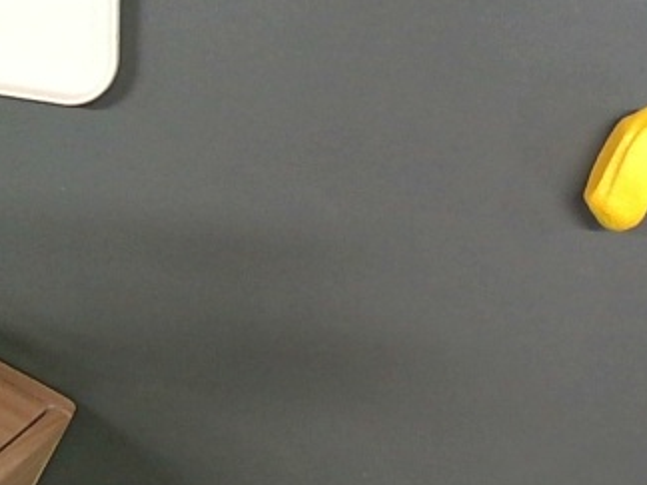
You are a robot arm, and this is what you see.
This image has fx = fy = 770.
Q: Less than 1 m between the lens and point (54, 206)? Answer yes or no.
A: Yes.
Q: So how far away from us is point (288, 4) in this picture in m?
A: 0.507 m.
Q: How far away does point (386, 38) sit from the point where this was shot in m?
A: 0.501 m.
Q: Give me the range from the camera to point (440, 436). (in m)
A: 0.567 m.
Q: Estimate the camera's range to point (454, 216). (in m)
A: 0.523 m.
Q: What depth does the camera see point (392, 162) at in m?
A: 0.521 m.
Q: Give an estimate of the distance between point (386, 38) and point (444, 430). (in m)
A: 0.283 m.
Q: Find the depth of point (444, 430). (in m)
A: 0.565 m.
